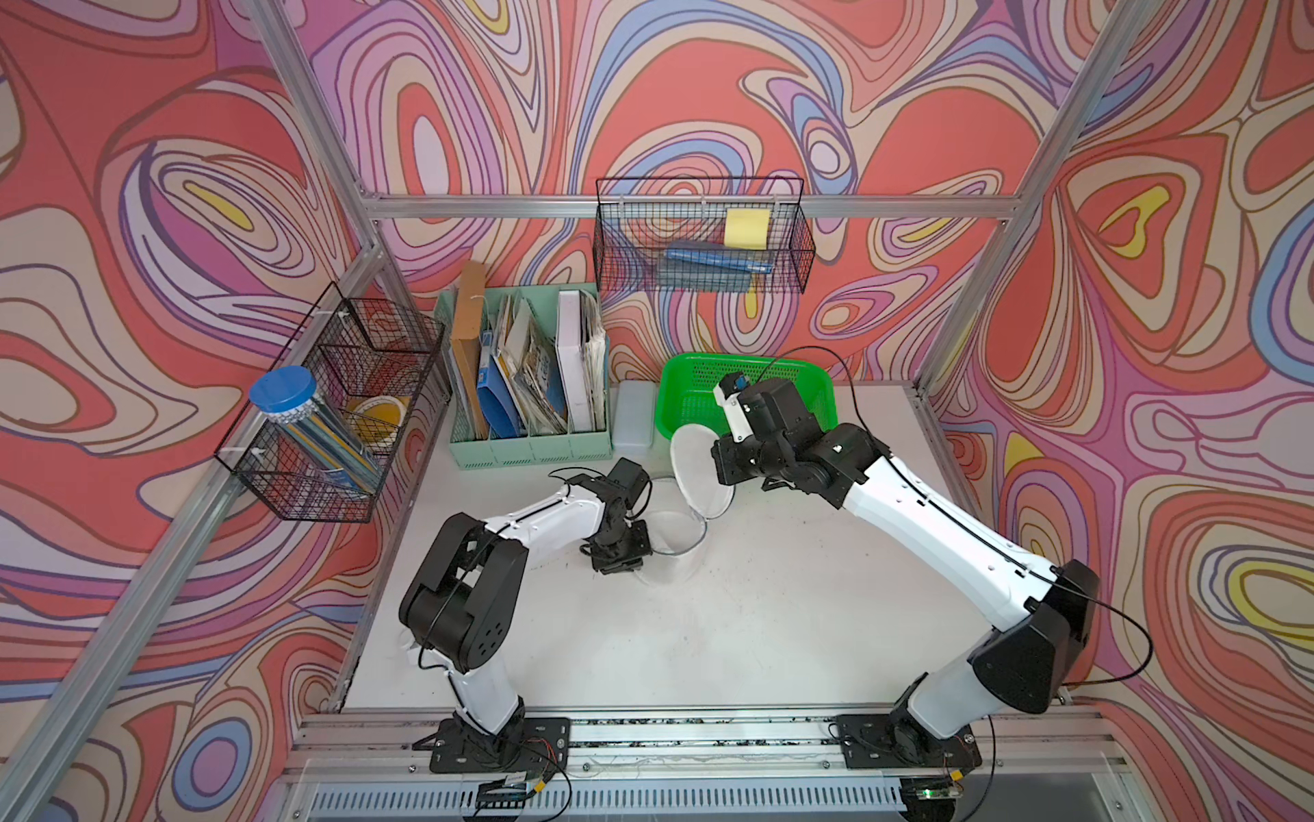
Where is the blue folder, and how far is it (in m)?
(502, 415), 0.973 m
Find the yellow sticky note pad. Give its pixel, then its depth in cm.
(743, 229), 90.6 cm
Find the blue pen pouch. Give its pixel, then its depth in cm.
(725, 260), 90.4 cm
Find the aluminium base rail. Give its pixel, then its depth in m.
(719, 764), 0.741 m
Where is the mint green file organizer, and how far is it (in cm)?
(546, 370), 104.5 cm
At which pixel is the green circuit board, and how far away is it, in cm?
(510, 792), 72.7 cm
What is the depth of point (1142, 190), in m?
0.695
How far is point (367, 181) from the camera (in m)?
0.886
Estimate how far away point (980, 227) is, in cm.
95.7
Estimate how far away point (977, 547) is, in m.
0.456
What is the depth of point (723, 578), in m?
0.917
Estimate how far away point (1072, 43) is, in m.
0.744
